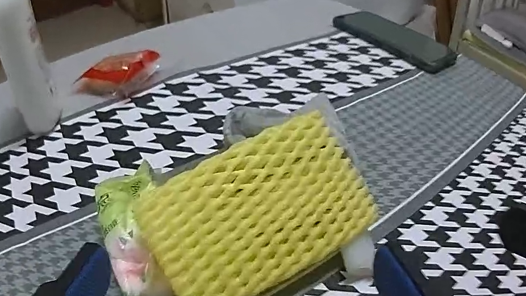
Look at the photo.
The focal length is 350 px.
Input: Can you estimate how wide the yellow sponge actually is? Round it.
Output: Approx. 7cm.
